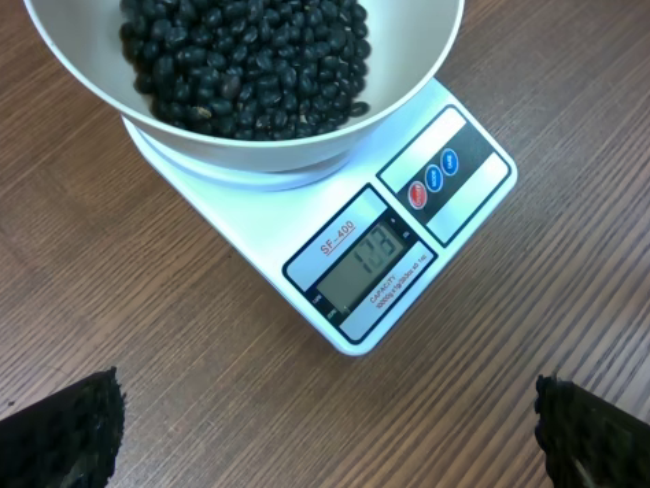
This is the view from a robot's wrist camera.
1. What's the sideways correction so the jaws line up with the display at pixel x=361, y=267 (meters)?
Right by 0.012 m
2. Compute the x-y correction (end-effector frame, no approach) needed to point the gripper at the white bowl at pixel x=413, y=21. In meters, please.
Right by 0.036 m and up by 0.074 m
3. Need the left-right offset of the white scale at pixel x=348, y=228 wrt the fingertips. In meters, please.
Right by 0.005 m
